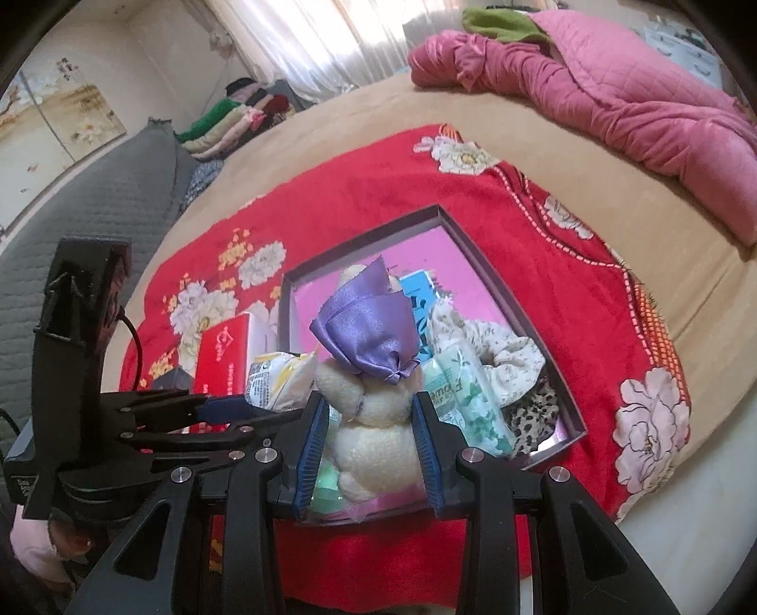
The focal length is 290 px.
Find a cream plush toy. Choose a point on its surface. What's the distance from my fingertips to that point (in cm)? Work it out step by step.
Where the fingertips would meet: pixel (375, 403), depth ≈ 12.9 cm
Cream plush toy: pixel (374, 445), depth ≈ 10.6 cm
Forward = object depth - fingertip depth = 10.6 - 12.9 = -2.3 cm
Right of the fingertips ≈ 0.0 cm
Down from the fingertips ≈ 1.1 cm
Total distance = √(forward² + right² + down²) = √((-2.3)² + 0.0² + 1.1²) = 2.5 cm
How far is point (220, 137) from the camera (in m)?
1.40
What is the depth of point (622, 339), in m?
0.18
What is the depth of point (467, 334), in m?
0.22
